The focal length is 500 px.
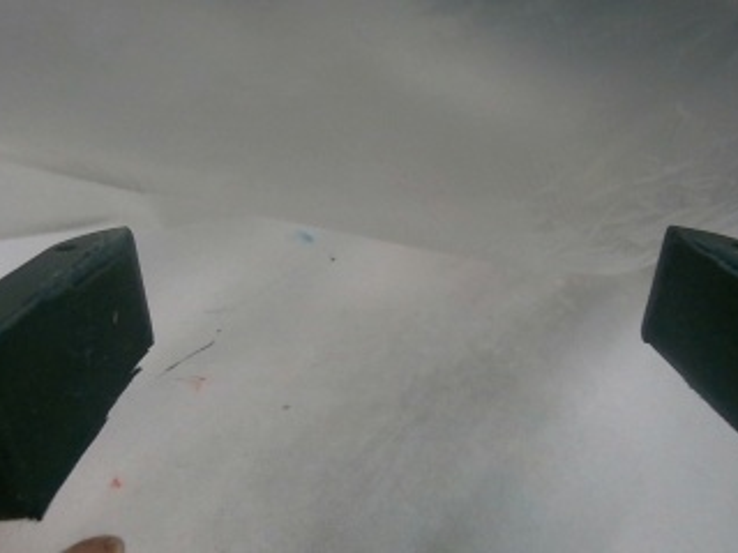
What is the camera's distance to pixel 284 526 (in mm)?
155

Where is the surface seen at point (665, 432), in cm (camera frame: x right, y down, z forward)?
(11.0, 5.8, 18.3)

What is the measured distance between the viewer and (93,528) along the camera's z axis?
152 mm

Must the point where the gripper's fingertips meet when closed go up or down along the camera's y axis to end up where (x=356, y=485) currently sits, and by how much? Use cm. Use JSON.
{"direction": "down", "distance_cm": 7.4}

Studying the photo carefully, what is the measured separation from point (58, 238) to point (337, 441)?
180 millimetres

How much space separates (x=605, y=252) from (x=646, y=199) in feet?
0.147

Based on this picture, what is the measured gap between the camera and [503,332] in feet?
0.706

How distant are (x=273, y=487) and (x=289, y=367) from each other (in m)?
0.048

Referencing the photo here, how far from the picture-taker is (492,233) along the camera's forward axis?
0.858 ft

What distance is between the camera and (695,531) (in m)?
0.157

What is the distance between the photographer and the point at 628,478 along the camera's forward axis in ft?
0.557

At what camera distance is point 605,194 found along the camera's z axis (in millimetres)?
269

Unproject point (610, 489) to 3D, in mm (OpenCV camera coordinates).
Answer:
(81, 72, 166)

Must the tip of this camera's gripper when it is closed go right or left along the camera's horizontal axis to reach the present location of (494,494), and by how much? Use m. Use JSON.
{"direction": "right", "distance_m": 0.036}

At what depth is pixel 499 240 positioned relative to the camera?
0.258 meters

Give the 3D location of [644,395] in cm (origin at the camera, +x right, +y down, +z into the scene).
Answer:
(10.8, 4.7, 19.5)

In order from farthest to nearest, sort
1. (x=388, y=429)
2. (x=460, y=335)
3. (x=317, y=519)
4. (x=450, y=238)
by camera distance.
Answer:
(x=450, y=238) → (x=460, y=335) → (x=388, y=429) → (x=317, y=519)

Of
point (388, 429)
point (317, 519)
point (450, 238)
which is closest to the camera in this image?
point (317, 519)

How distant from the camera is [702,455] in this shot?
0.177m

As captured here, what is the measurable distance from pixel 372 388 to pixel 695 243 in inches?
5.32

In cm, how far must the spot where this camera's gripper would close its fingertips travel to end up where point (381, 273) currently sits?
13.1

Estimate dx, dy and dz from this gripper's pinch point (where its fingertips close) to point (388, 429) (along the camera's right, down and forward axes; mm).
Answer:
(2, 60, 72)

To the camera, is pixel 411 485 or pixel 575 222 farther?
pixel 575 222

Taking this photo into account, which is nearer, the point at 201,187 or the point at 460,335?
the point at 460,335

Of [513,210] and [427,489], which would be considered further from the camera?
[513,210]

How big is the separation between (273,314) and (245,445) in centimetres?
6.1

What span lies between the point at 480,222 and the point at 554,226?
39 millimetres
